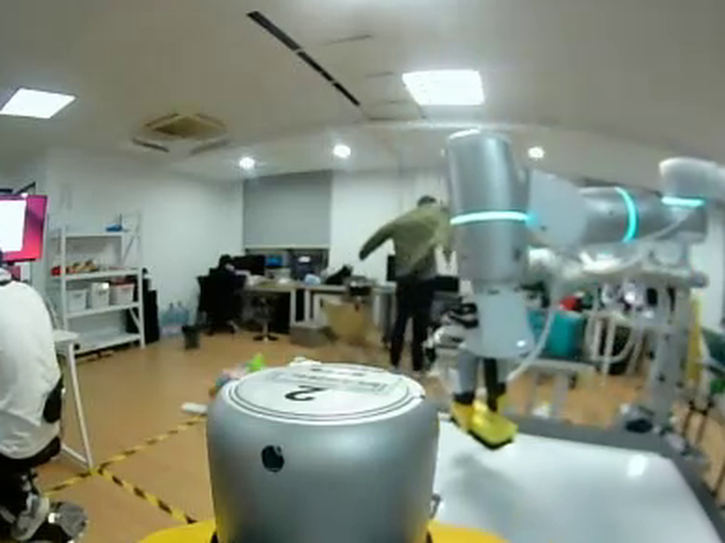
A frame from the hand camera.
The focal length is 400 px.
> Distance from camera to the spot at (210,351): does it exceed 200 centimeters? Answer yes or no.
yes
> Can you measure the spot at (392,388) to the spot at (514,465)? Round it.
about 58 centimeters
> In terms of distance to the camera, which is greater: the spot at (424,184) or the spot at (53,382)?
the spot at (424,184)
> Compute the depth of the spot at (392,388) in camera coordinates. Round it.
about 8 centimeters
